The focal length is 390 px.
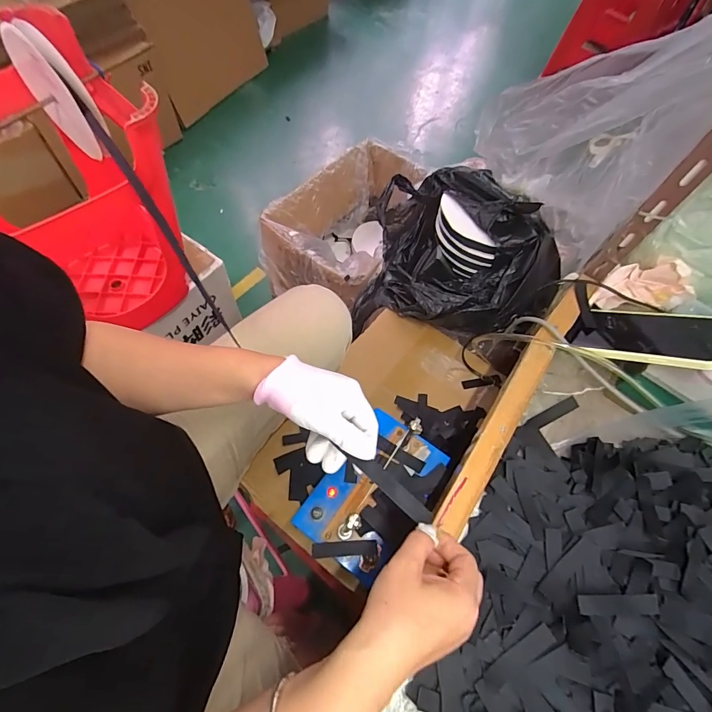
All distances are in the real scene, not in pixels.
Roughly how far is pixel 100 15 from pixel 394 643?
181.6 centimetres

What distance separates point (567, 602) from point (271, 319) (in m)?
0.479

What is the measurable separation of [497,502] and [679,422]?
0.222 metres

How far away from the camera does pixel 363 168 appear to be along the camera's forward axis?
4.050 feet

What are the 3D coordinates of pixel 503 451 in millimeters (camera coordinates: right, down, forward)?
(159, 103, 422)

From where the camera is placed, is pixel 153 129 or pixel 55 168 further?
pixel 55 168

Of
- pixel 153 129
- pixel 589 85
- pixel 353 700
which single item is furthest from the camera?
pixel 153 129

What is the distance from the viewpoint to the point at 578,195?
0.648 m

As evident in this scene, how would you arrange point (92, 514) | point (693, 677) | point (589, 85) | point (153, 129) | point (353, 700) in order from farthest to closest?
point (153, 129) > point (589, 85) > point (693, 677) > point (353, 700) > point (92, 514)

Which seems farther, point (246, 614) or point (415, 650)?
point (246, 614)

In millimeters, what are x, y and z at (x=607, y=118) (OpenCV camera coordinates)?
(302, -284, 470)

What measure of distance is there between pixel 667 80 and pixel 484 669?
614mm

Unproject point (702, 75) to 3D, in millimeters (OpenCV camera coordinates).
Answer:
(358, -290, 405)

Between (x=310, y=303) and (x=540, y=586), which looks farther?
(x=310, y=303)

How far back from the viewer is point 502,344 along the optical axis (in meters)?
0.736

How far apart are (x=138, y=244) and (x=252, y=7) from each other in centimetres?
163.6

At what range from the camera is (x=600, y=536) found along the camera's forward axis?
383 mm

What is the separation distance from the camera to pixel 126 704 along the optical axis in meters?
0.225

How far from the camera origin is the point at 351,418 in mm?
368

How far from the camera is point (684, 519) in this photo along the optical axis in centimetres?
39.3

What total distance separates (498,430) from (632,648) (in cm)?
21.1

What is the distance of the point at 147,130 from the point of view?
561 millimetres

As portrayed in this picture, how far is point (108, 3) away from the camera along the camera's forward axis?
1245 millimetres
